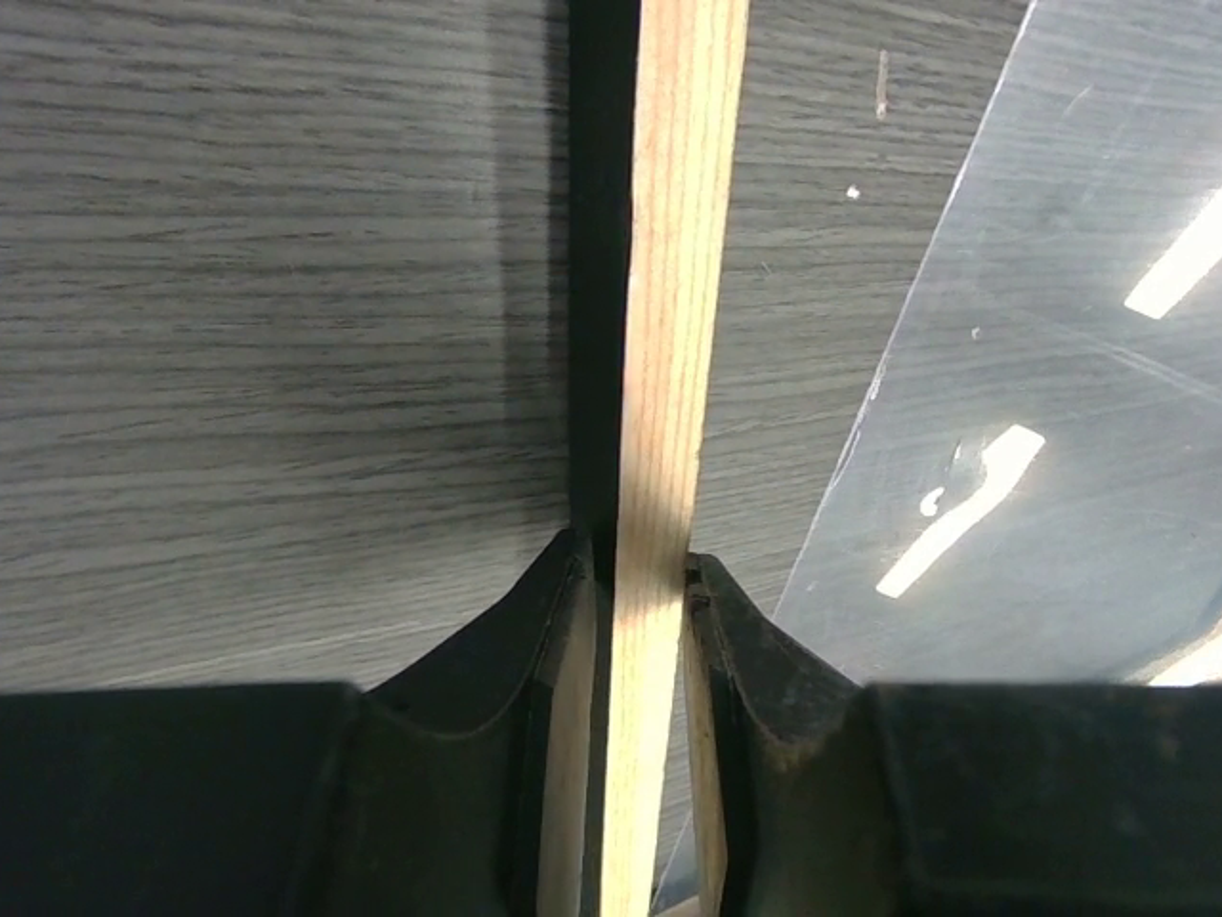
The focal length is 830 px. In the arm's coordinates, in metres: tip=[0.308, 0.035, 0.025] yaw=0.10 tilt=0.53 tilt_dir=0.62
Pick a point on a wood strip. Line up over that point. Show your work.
Wood strip: at (690, 46)
Where the gripper would land: (640, 561)
Gap right in the image ≈ 0.009 m
Gap up in the image ≈ 0.083 m
Image right, in the arm's axes = (cos(yaw), sin(yaw)) = (cos(0.10), sin(0.10)) = (0.995, 0.100)
Image up, in the arm's axes = (-sin(yaw), cos(yaw)) = (-0.100, 0.995)
Move = gap right * image right + gap up * image up = 0.009 * (0.995, 0.100) + 0.083 * (-0.100, 0.995) = (0.001, 0.083) m
Target = tip + move = (0.308, 0.035) + (0.001, 0.083) = (0.309, 0.118) m
Length of the move = sqrt(0.001^2 + 0.083^2) = 0.083 m
Lined up before moving (within 0.02 m)? 0.083 >= 0.02, so no
